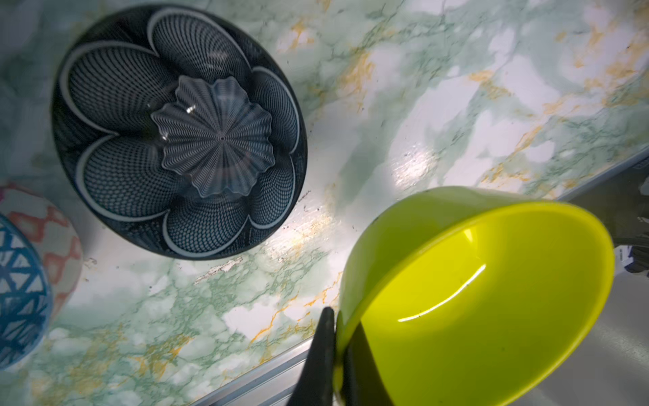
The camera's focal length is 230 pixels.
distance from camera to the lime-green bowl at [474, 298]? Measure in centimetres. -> 13.1 centimetres
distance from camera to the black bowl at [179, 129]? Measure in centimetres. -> 14.7 centimetres
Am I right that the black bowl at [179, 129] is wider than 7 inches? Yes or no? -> no
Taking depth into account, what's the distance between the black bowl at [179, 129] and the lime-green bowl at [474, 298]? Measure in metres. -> 0.205 metres
